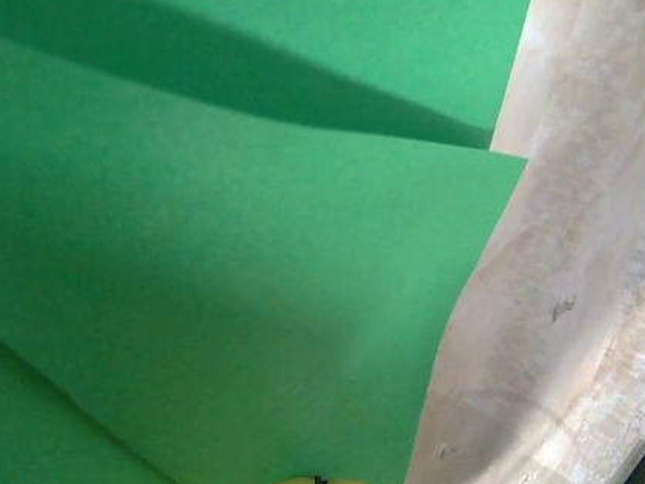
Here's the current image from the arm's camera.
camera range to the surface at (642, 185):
174 millimetres.
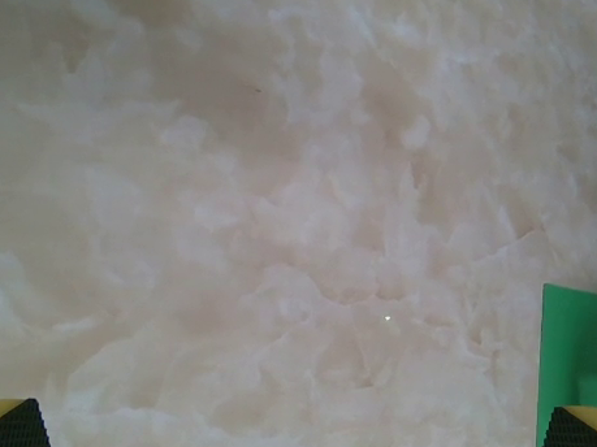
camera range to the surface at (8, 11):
175 millimetres.
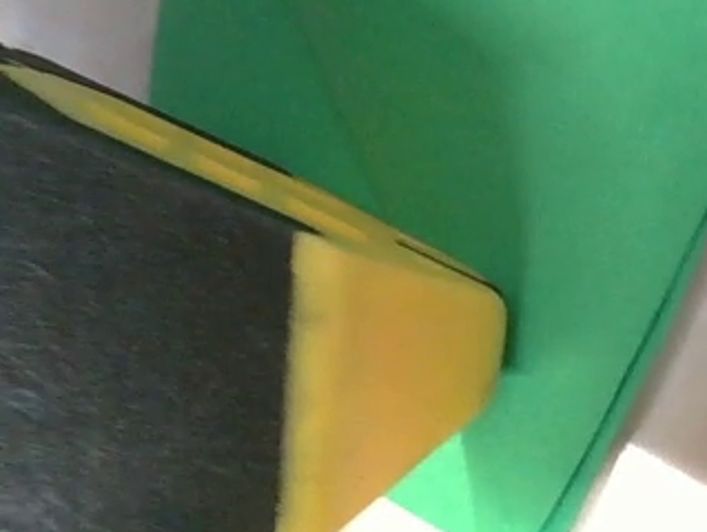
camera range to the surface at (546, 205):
111 millimetres.
